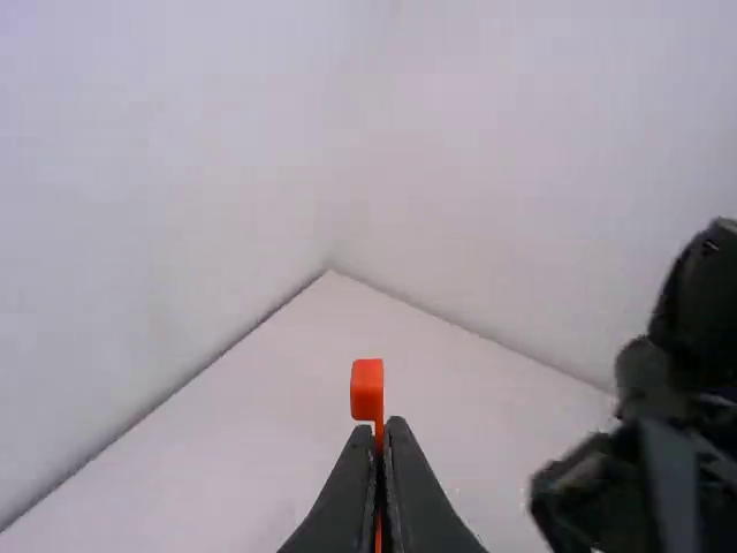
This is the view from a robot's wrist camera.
camera-to-point at (716,192) distance: 74.7 cm.
distance from camera to the point at (30,250): 35.3 cm.
distant one of the point at (594,167), the point at (485,522): The point at (594,167).
measured depth of the point at (335,327): 85.6 cm.
distance from camera to the point at (527,130): 81.0 cm.
